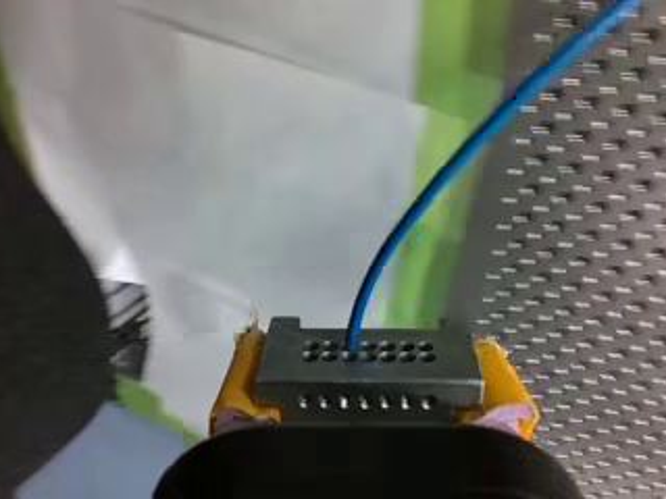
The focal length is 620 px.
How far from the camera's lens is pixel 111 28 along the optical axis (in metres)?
0.49

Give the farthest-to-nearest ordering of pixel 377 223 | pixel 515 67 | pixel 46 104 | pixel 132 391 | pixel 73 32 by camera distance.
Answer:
pixel 132 391, pixel 46 104, pixel 73 32, pixel 377 223, pixel 515 67

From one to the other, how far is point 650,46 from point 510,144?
0.295 feet

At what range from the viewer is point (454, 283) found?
447 millimetres

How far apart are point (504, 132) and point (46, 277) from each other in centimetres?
44.0

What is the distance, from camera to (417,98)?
1.292ft

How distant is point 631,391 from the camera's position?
0.42m

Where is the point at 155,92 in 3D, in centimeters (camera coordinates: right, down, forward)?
(-13.7, -12.2, 49.7)

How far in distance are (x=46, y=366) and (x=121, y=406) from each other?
0.18m

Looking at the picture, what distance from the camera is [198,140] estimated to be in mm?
504

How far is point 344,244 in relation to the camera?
0.48m

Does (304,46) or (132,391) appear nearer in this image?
(304,46)

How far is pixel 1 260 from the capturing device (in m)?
0.56

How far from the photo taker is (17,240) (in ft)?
1.90

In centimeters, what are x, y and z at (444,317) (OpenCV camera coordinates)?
(8.4, 5.1, 46.6)

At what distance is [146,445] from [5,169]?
14.50 inches

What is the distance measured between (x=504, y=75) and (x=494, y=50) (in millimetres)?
15

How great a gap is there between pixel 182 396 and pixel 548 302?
43.2 cm

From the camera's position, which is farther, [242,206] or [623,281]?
[242,206]

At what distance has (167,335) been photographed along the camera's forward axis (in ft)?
2.23

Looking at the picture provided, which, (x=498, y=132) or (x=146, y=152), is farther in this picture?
(x=146, y=152)

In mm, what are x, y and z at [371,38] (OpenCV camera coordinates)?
(24, -130, 389)

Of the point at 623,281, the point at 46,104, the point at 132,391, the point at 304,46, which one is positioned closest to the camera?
the point at 623,281
